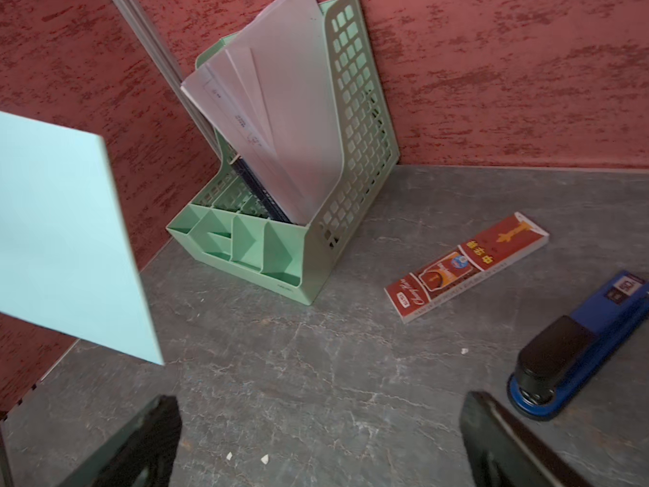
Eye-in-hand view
horizontal and vertical gripper correction for the paper at (15,181) (cm): 13 left / 4 up
the red packet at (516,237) offset left or right of the jaws (cm): 24 right
claw tip to the blue stapler distance (cm): 26
remaining end effector advance to the paper at (15,181) (cm): 7
